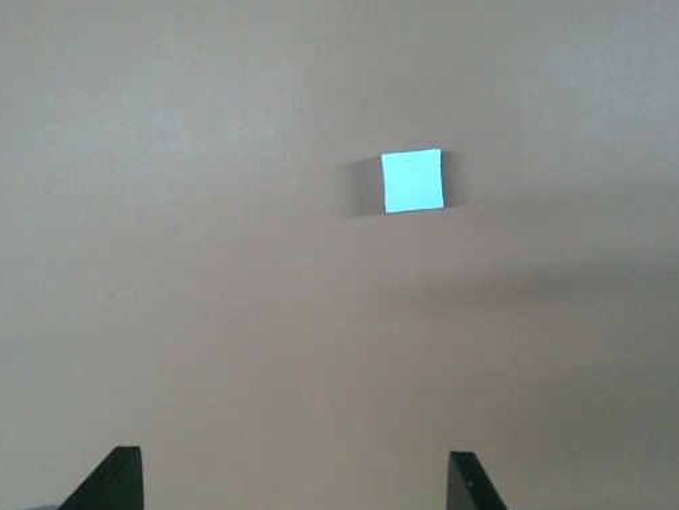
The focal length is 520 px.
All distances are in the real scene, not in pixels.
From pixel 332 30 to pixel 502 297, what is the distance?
359 millimetres

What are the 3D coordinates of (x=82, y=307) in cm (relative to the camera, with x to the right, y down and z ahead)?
(-32.2, 6.6, 63.8)

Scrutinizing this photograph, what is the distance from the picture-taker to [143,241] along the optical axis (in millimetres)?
621

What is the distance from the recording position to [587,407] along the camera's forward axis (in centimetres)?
63.5

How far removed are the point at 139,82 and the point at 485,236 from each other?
43.1cm

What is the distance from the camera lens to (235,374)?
2.117 ft

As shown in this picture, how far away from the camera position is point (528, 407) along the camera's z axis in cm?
63.8

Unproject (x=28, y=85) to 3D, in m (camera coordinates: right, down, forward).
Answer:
(-0.357, -0.195, 0.595)

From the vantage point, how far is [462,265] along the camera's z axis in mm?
613

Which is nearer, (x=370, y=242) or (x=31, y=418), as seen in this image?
(x=370, y=242)

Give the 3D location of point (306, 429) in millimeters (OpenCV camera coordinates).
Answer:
(-43, 224, 655)

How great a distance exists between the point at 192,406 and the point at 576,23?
629 mm

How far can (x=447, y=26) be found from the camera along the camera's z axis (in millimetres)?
571

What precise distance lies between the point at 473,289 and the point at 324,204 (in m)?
0.202

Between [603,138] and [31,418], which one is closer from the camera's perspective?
[603,138]

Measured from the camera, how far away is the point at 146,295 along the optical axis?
0.632m

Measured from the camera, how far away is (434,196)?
1.776ft

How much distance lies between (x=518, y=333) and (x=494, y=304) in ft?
0.157

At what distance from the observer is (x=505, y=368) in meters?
0.631

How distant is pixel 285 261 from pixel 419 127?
0.216 m
